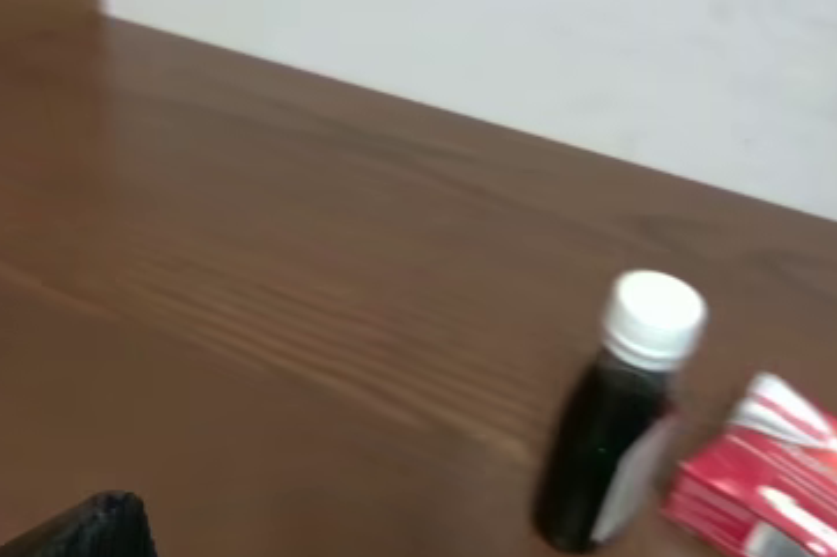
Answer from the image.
Vertical direction in the photo, the red box @ 775,488 to the white cap @ 657,308: up.
With the camera unmoved, the horizontal direction the red box @ 775,488 must move in to be centred is left.
